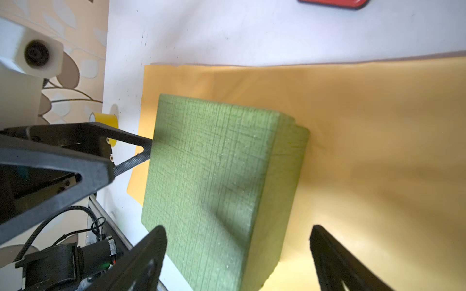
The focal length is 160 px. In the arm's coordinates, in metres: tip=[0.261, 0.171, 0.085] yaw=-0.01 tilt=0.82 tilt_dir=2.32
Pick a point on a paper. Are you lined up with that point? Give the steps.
Paper: pixel (382, 185)
Going straight down, the gripper lands at: (243, 230)
Error right in the image ~ 0.073 m
Error up in the image ~ 0.023 m
Image right, in the arm's axes = (cos(yaw), sin(yaw)) = (cos(-0.01), sin(-0.01)) = (1.000, -0.010)
Image up, in the arm's axes = (-sin(yaw), cos(yaw)) = (0.010, 1.000)
Move = error right * image right + error up * image up = 0.073 * (1.000, -0.010) + 0.023 * (0.010, 1.000) = (0.073, 0.022) m
New position = tip + move = (0.261, 0.171) + (0.073, 0.022) = (0.334, 0.193) m
Distance to move = sqrt(0.073**2 + 0.022**2) = 0.076 m
Lined up (within 0.02 m)? 0.076 >= 0.02, so no
